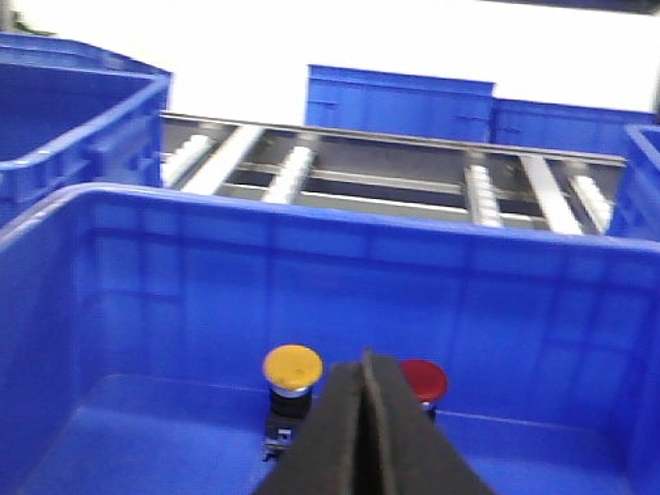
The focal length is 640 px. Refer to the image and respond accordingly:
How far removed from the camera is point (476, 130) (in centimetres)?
148.3

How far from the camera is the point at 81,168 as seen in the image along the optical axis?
0.573 metres

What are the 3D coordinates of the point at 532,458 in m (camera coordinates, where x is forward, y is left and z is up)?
(0.465, -0.145, -0.152)

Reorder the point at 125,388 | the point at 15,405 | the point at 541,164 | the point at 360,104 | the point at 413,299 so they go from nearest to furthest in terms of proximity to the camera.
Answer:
the point at 15,405 → the point at 413,299 → the point at 125,388 → the point at 541,164 → the point at 360,104

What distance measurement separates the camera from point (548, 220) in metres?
0.864

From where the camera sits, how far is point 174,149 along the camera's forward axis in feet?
3.697

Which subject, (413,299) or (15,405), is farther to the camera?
(413,299)

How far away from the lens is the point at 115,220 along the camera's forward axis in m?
0.461

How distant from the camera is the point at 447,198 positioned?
3.631 feet

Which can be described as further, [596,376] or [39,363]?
[596,376]

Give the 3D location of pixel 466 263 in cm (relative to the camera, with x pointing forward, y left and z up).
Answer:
(44.2, -9.4, -1.1)

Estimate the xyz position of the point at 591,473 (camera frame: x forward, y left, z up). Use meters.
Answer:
(0.457, -0.185, -0.159)

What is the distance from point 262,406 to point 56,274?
0.581 ft

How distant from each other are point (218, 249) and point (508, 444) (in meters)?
0.256

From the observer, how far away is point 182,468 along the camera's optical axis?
1.456 feet

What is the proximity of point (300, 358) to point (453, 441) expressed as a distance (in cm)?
13.8

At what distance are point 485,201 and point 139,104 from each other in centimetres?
53.0

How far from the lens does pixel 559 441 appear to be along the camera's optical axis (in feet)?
1.582

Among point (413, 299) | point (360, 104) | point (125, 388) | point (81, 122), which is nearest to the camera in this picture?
point (413, 299)

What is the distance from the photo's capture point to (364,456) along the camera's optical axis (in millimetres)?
95

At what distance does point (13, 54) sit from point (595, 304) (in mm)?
1527

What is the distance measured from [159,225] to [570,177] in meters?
0.819

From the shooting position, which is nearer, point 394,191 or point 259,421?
point 259,421
